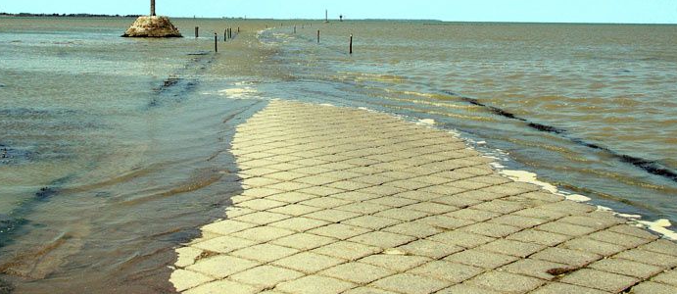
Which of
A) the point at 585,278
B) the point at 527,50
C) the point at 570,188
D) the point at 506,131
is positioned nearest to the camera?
the point at 585,278

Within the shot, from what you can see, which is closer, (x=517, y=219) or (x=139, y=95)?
(x=517, y=219)

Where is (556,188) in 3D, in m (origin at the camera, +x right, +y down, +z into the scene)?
(2.20, 0.42, 7.49)

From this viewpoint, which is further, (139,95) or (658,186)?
(139,95)

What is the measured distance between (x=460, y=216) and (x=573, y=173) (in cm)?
281

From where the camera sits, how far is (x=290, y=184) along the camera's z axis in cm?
723

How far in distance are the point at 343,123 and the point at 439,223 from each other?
19.5ft

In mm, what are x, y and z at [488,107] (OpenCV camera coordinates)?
(3137, -831, 15431)

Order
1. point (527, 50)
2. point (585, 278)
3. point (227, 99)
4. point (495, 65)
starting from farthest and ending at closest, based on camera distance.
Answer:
1. point (527, 50)
2. point (495, 65)
3. point (227, 99)
4. point (585, 278)

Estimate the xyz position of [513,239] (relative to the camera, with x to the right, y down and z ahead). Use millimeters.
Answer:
(1308, 694, 5486)

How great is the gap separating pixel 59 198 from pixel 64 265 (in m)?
1.95

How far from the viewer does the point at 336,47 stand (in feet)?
161

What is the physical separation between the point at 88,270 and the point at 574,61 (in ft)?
113

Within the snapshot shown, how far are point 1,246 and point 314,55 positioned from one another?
33.4 m

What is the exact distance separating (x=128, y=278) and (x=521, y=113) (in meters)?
11.3

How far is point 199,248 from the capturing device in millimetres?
5097

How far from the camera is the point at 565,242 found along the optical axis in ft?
17.9

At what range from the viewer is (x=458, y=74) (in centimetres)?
2488

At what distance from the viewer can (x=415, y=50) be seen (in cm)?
4569

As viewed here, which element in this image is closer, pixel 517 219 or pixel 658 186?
pixel 517 219

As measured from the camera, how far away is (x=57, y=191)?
6.72 m

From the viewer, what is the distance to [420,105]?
606 inches

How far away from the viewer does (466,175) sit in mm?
7875
